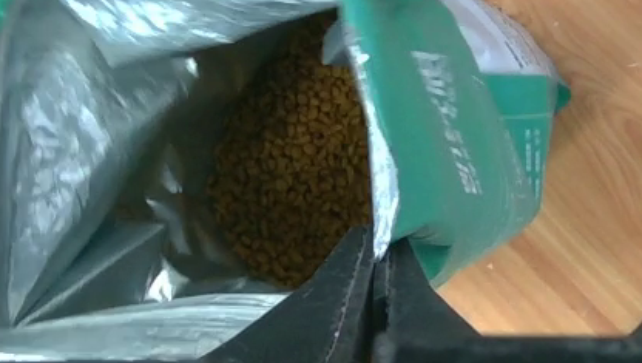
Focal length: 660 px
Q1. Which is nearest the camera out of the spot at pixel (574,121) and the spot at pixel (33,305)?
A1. spot at pixel (33,305)

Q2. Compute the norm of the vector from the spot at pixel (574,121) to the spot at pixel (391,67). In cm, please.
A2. 35.0

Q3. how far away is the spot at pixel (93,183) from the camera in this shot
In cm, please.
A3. 19.0

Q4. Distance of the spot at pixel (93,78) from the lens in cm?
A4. 19.2

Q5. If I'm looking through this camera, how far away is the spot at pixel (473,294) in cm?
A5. 47.5

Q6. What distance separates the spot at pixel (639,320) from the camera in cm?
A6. 41.8

